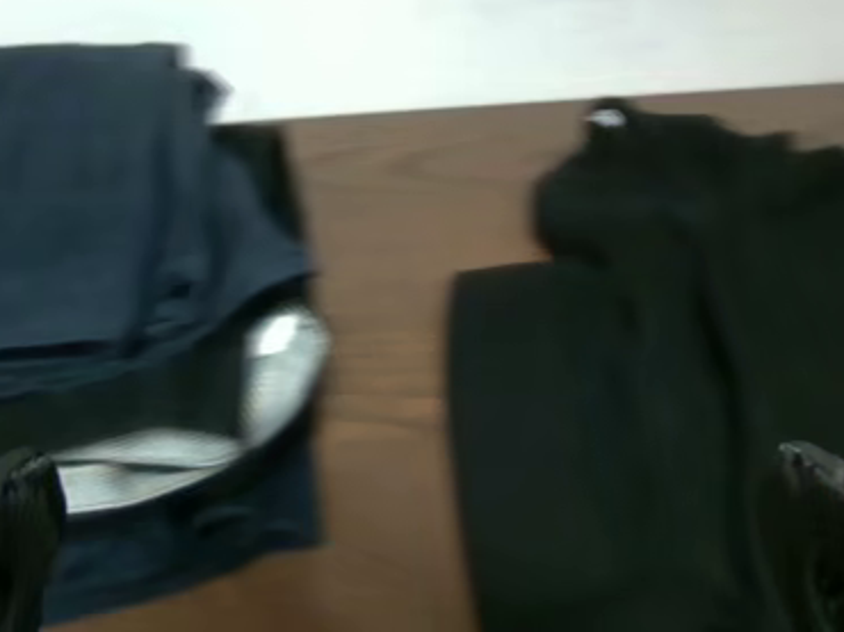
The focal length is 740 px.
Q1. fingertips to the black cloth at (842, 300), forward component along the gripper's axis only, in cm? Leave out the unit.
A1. 25.2

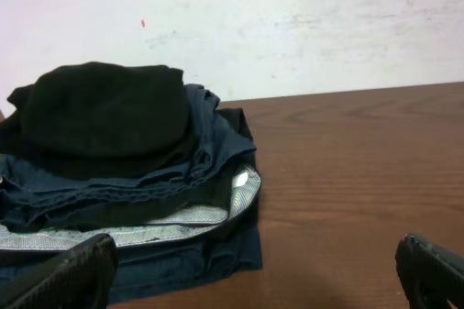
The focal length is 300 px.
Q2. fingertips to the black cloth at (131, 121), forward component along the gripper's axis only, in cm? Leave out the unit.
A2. 21.7

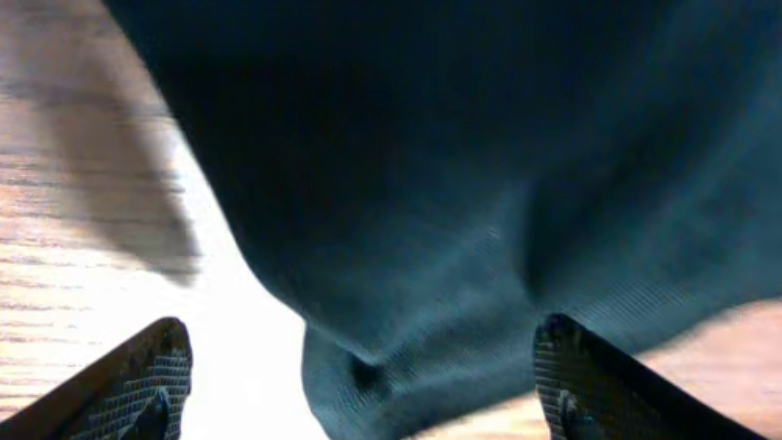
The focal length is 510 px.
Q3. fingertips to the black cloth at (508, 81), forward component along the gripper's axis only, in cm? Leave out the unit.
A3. 0.9

